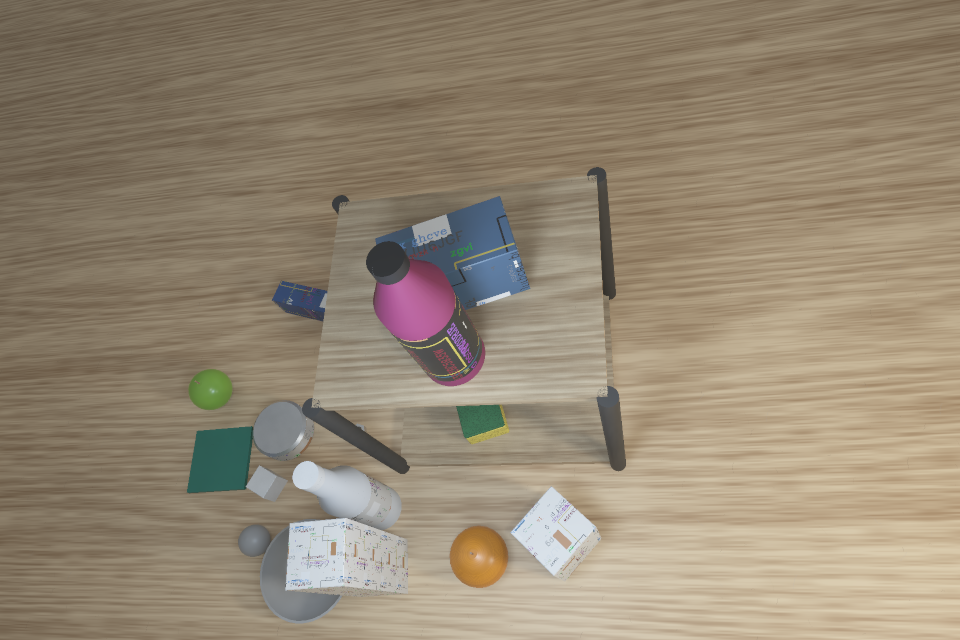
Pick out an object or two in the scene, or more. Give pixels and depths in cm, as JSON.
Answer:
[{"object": "tile", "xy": [221, 460], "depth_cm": 99.4}]

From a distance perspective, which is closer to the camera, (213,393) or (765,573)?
(765,573)

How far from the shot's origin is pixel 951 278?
0.874 metres

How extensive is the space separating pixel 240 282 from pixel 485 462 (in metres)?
0.543

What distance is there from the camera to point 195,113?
1.333 meters

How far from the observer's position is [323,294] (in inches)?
40.37

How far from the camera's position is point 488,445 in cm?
90.7

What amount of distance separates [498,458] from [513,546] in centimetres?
11.4

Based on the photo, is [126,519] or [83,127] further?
[83,127]

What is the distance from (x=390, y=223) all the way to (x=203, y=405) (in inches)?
18.43

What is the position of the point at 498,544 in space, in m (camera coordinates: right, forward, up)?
(0.023, 0.812, -0.275)

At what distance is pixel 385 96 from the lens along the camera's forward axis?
48.67 inches

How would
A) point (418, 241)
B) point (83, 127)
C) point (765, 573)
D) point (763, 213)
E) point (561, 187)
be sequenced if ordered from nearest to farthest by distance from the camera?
point (418, 241), point (561, 187), point (765, 573), point (763, 213), point (83, 127)

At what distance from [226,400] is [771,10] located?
1099 mm

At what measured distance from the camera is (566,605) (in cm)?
81.6

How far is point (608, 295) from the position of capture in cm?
95.6

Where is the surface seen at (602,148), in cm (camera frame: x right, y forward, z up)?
(20.0, 108.1, 28.0)

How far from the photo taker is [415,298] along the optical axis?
51.1 centimetres
